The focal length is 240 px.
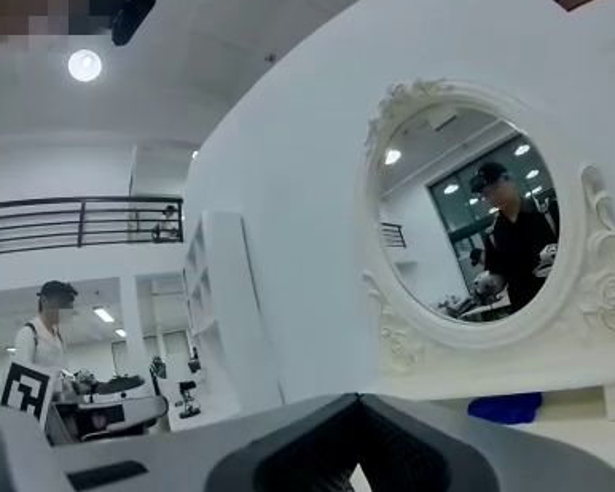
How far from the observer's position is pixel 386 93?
0.610 meters

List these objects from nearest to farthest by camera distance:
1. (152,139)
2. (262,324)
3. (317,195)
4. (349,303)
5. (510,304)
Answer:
(510,304) < (349,303) < (317,195) < (262,324) < (152,139)

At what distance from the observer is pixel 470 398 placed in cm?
39.2

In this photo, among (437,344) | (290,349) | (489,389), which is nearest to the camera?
(489,389)

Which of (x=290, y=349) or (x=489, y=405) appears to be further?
(x=290, y=349)

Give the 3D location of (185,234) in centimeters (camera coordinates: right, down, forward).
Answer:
(-182.5, -19.2, 357.0)

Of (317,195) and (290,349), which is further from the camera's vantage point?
(290,349)

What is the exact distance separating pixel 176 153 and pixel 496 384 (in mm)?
5602

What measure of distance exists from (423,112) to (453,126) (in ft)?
0.333

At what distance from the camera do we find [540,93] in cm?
31.9

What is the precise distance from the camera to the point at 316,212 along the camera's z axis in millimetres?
938

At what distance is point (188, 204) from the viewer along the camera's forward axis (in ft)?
11.024

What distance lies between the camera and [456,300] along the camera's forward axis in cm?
49.7

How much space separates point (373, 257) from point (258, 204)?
2.887 ft

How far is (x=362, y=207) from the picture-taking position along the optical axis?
71.1 cm

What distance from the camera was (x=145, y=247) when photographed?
3237 millimetres

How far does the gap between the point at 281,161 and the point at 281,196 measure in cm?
17.4

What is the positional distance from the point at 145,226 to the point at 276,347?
3340 millimetres

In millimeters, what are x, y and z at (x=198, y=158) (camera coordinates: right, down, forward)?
(-1382, -1102, 2968)

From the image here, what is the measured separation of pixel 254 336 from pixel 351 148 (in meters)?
1.079

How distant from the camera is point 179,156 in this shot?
4627 millimetres

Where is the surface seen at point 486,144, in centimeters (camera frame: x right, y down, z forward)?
(39.7, -25.1, 44.3)

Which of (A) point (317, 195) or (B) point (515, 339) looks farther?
(A) point (317, 195)
